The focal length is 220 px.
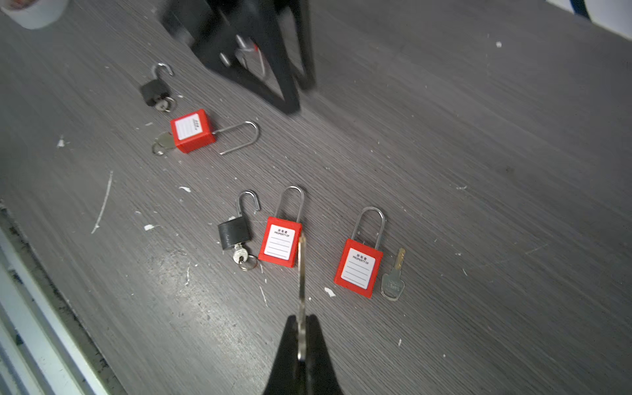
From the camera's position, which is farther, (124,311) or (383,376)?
(124,311)

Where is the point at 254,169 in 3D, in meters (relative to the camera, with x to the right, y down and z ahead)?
(-0.061, -0.035, 0.285)

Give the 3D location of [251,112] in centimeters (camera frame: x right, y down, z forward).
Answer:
(-7.0, -11.2, 30.7)

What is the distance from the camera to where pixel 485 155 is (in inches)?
10.59

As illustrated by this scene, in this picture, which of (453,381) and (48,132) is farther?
(48,132)

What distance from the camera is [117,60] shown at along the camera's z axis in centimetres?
35.0

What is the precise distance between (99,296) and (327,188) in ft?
0.96

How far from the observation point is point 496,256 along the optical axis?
23.9cm

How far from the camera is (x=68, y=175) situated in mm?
302

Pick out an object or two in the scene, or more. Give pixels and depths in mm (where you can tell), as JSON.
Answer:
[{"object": "silver key", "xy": [300, 273]}, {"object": "loose key", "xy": [393, 280], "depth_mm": 237}, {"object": "red padlock", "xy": [280, 241], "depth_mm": 238}]

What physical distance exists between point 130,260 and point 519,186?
0.47 meters

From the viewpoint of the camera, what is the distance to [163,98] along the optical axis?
32.0cm

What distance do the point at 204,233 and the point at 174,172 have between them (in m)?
0.09

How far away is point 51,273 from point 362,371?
377 mm

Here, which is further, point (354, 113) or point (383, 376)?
point (354, 113)

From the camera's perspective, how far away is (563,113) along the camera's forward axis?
277mm

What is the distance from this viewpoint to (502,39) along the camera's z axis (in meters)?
0.31

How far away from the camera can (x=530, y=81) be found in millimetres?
292
